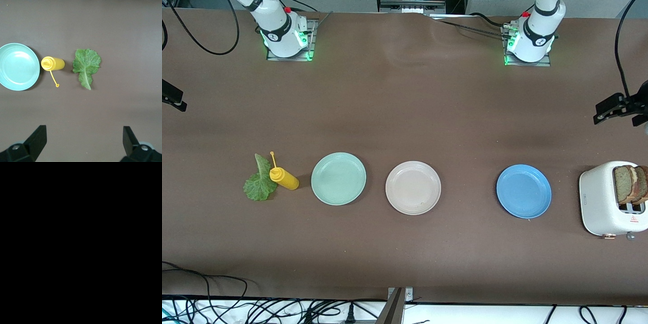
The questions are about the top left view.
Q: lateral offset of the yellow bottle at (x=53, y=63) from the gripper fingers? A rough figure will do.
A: Left 120 mm.
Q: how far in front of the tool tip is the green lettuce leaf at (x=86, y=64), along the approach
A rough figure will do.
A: About 391 mm.
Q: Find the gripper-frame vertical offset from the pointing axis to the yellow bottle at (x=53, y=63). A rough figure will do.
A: Up 87 mm.
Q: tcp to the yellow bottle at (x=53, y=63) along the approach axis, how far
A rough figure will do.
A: About 268 mm.
